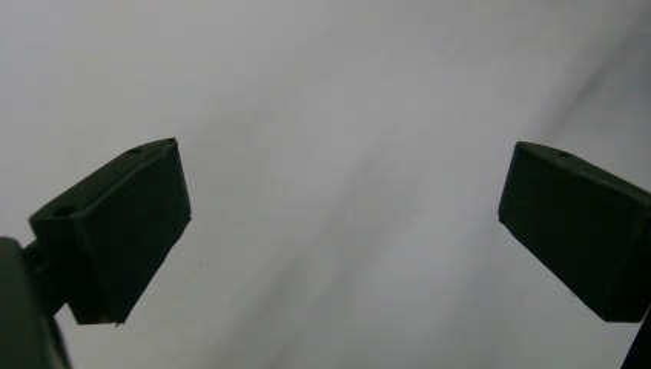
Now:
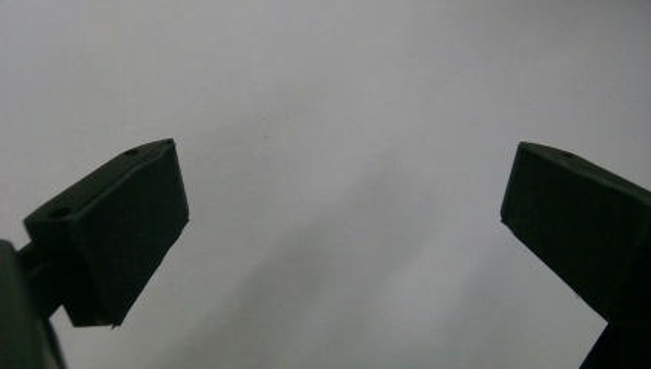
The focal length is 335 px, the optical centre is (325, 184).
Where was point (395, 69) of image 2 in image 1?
[338, 154]
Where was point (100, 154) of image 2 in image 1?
hidden
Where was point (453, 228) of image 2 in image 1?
[410, 349]
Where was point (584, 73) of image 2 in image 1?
[544, 125]
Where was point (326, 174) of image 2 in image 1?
[269, 302]
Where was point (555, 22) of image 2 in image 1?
[510, 64]
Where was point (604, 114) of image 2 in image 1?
hidden
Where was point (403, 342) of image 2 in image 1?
out of view
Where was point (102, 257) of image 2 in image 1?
on the gripper
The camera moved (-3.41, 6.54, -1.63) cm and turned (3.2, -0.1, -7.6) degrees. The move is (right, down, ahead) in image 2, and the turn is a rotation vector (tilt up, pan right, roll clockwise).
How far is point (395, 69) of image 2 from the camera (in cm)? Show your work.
Same point in image 1: (338, 154)
Lens distortion: small
With the camera's turn undone = (338, 154) rotated by (-3.2, 0.1, 7.6) degrees = (341, 175)
Disparity in y = 175 − 69 = 106 px
Pixels from centre = 175 − 184 = -9 px
Depth = (focal length × move down − pixels from centre × move ahead) / disparity = (335 × 6.54 − (-9) × (-1.63)) / 106 = (2190.9 − 14.67) / 106 = 2176.23 / 106 = 20.5 cm
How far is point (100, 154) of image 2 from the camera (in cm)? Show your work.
Same point in image 1: hidden, so can't triangulate
Estimated depth ≈ 16.9 cm
